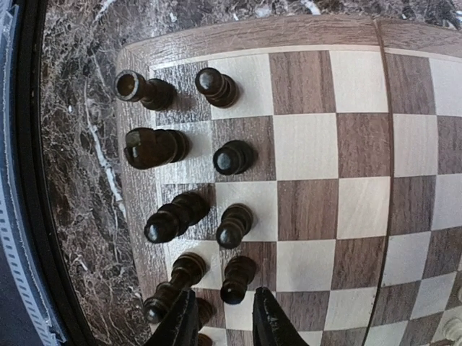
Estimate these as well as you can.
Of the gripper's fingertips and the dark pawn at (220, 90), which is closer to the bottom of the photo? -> The gripper's fingertips.
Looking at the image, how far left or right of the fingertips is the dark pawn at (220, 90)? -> Left by 0.2 cm.
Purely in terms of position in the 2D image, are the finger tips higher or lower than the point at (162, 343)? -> Higher.
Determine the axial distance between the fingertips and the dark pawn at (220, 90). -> Approx. 3.5 cm.
